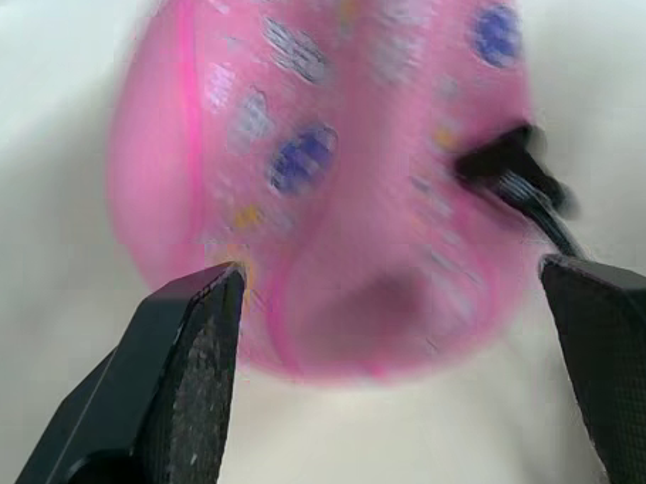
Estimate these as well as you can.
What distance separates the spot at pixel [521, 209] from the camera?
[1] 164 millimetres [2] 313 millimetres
[1] 164 millimetres
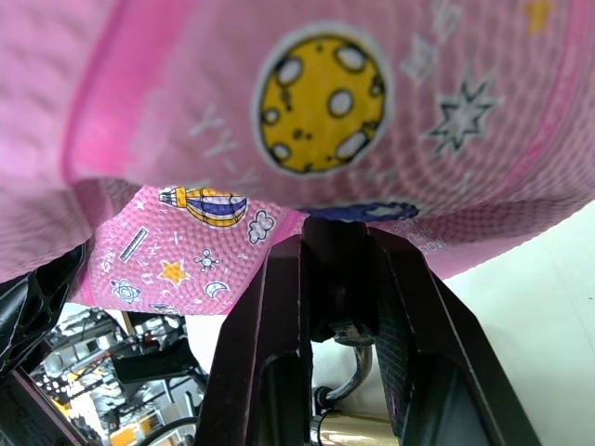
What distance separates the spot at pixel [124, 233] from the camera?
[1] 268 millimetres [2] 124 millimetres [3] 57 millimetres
[2] 124 millimetres
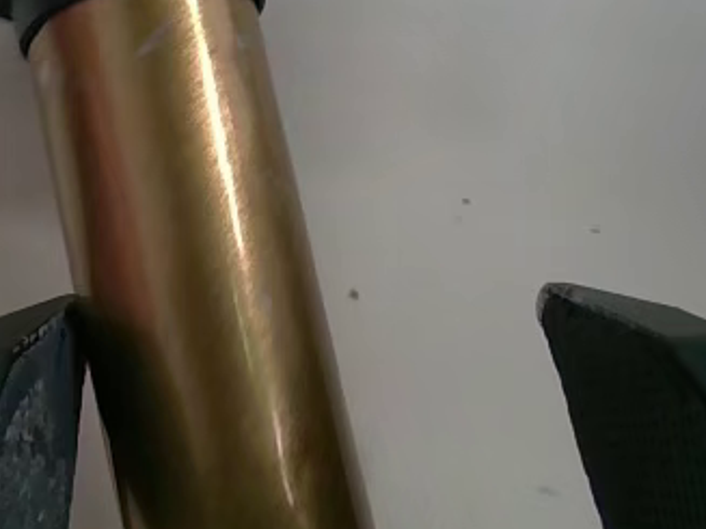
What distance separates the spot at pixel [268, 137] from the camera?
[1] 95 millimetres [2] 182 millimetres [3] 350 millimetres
[1] 95 millimetres
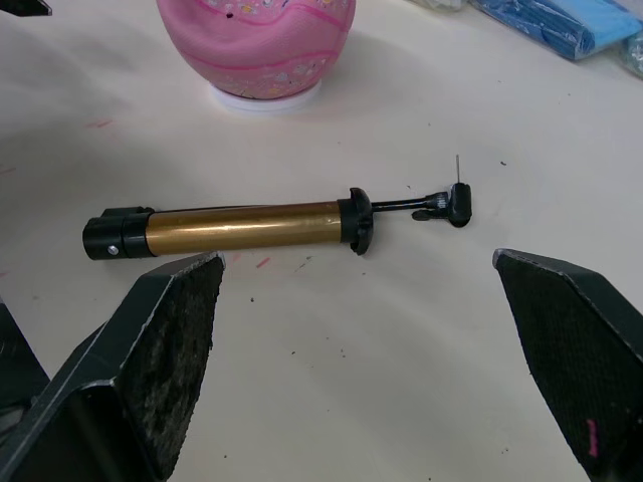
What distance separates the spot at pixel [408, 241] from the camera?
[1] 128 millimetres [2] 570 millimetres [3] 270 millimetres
[3] 270 millimetres
